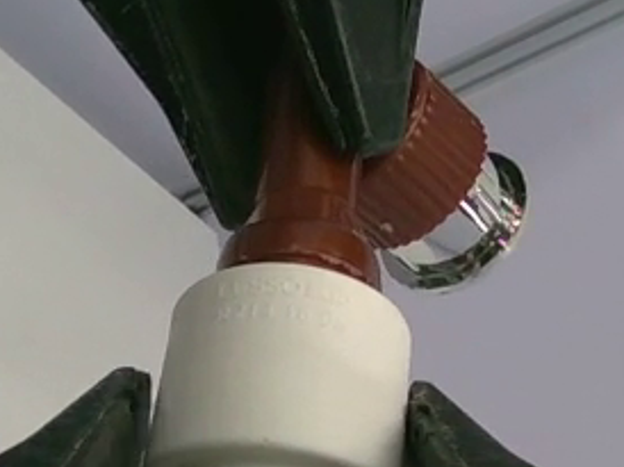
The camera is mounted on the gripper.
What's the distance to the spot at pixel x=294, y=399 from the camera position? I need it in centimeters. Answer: 12 centimeters
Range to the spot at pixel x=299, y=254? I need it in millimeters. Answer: 135 millimeters
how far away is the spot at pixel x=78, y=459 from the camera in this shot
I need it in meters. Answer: 0.10 meters
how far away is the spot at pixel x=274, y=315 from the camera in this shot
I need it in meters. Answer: 0.12 meters
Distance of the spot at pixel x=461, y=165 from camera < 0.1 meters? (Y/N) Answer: N
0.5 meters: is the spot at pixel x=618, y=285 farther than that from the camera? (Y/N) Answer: Y
